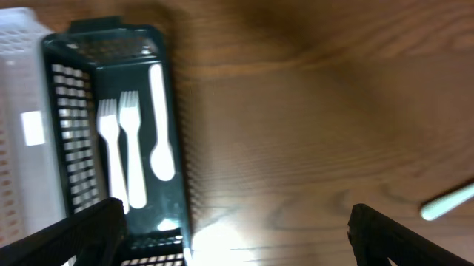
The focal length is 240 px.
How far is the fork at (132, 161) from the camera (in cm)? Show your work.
Physical span: about 16.0 cm
Edges: (127, 91), (136, 208)
Apparent span = sqrt((136 - 127)^2 + (208 - 91)^2) = 117 px
Depth = focal length * physical span / apparent span = 240 * 16.0 / 117 = 32.8 cm
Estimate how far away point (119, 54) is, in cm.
29.0
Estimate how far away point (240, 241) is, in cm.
34.5
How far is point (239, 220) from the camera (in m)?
0.344
